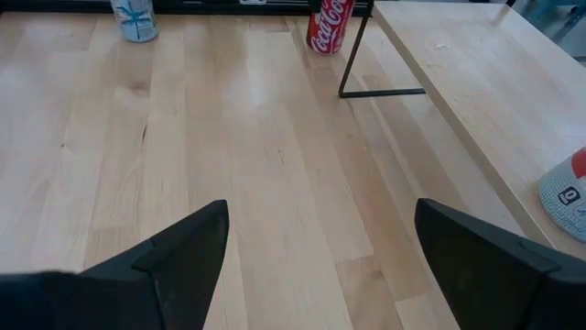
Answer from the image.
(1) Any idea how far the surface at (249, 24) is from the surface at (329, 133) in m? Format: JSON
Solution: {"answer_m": 0.288}
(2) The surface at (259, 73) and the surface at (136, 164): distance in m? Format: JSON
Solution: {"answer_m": 0.229}
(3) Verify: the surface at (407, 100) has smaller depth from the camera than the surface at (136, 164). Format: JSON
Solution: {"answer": false}
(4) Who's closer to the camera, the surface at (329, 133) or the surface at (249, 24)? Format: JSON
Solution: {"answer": "surface at (329, 133)"}
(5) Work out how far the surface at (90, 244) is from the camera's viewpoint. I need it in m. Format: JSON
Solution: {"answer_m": 0.282}
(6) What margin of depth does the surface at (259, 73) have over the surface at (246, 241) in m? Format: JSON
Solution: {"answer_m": 0.164}
